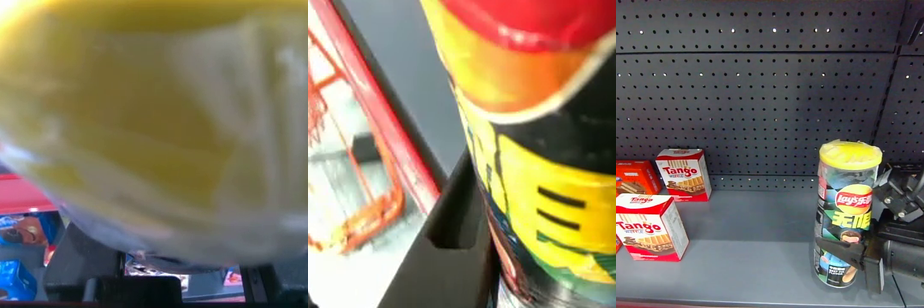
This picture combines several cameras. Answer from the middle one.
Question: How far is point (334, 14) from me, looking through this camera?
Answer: Looks like 16 in.

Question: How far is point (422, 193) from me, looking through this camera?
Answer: Looks like 11 in.

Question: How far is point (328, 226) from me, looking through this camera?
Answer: Looks like 54 in.

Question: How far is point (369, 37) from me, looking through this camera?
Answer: Looks like 14 in.

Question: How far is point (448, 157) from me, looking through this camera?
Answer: Looks like 11 in.

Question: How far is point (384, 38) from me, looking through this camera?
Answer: Looks like 14 in.

